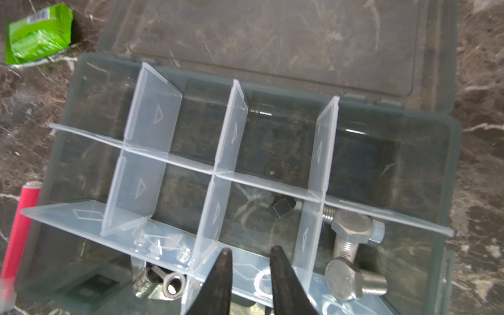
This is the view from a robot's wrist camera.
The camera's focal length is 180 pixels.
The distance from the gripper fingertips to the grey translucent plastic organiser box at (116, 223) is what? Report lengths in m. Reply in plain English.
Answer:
Looks like 0.113 meters.
